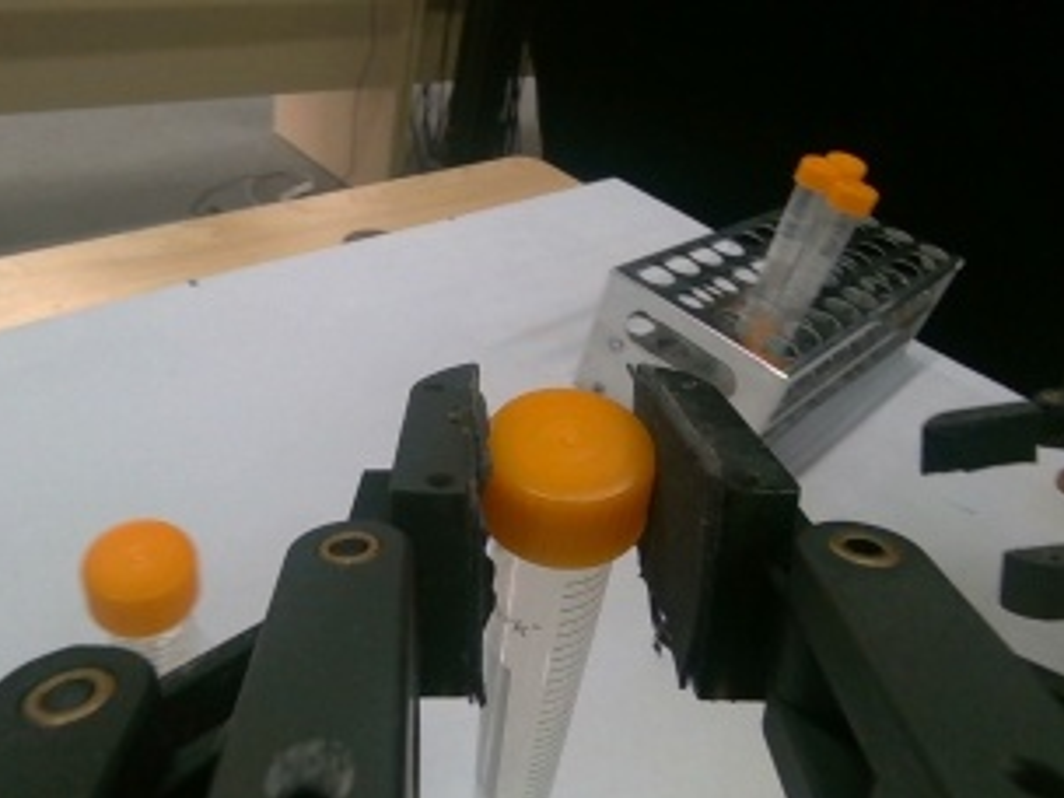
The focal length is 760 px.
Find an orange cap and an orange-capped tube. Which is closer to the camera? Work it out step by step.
Orange cap: at (141, 551), depth ≈ 14.5 cm
Orange-capped tube: at (568, 442), depth ≈ 9.4 cm
Depths: 9.4 < 14.5
Answer: orange-capped tube
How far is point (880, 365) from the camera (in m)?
0.50
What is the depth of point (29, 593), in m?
0.27
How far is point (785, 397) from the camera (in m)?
0.35
